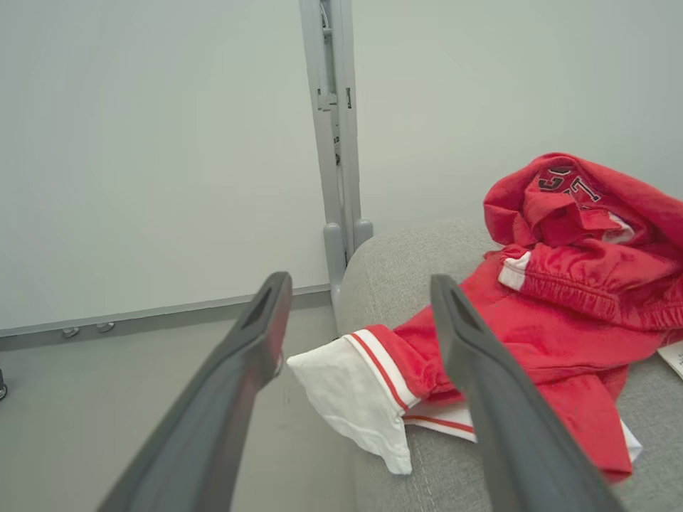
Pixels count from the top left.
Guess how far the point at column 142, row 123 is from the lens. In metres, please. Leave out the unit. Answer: 0.616
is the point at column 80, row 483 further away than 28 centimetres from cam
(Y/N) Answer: Y
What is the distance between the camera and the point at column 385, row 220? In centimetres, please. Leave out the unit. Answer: 77.2
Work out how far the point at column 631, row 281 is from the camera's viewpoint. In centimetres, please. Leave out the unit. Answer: 21.4
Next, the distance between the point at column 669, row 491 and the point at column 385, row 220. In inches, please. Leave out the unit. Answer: 25.0
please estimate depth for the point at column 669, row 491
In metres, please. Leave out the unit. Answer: 0.176
